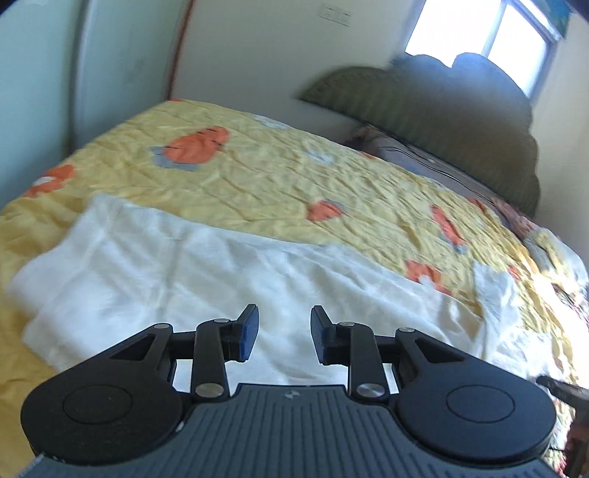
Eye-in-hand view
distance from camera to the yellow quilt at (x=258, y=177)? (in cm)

45.9 centimeters

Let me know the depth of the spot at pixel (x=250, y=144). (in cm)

55.1 centimeters

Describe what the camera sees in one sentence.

A black two-fingered gripper is over a bed with a patterned yellow cover, with a white garment spread out on it and a dark padded headboard behind.

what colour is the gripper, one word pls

black

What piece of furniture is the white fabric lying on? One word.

bed

